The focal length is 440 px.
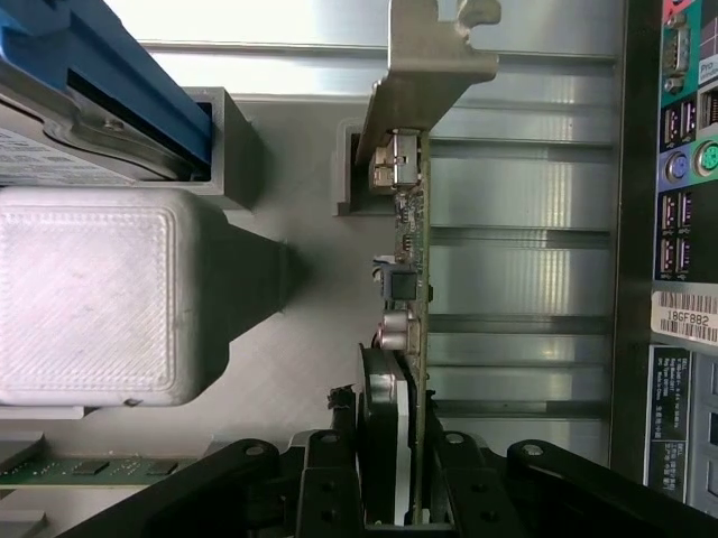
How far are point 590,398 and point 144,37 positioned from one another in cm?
26.3

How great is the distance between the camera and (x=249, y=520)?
95mm

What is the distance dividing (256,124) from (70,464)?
166 millimetres

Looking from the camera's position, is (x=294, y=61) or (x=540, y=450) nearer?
(x=540, y=450)

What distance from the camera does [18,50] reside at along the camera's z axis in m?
0.067

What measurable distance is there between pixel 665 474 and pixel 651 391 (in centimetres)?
3.7

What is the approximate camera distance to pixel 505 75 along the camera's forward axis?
19.9 cm

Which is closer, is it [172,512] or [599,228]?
[172,512]

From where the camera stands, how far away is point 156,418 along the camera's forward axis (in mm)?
196

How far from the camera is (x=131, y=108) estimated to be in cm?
10.2

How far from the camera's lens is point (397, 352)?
0.138m

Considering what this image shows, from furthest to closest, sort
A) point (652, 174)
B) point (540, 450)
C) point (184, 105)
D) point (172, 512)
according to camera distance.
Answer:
point (652, 174), point (184, 105), point (540, 450), point (172, 512)

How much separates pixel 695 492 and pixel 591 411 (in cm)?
4.8

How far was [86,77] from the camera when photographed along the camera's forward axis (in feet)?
0.275

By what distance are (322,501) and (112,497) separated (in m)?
0.167

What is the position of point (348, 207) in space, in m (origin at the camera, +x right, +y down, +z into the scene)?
(-0.004, -0.026, 0.170)

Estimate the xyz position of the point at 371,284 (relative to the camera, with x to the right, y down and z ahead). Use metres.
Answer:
(0.006, 0.004, 0.197)

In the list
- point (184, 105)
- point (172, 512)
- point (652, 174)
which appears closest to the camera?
point (172, 512)

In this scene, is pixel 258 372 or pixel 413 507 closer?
pixel 413 507

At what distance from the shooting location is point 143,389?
0.055m

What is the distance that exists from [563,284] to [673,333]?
46 millimetres

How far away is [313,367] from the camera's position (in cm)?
19.8

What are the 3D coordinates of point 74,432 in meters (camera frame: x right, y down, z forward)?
(-0.126, 0.070, 0.195)
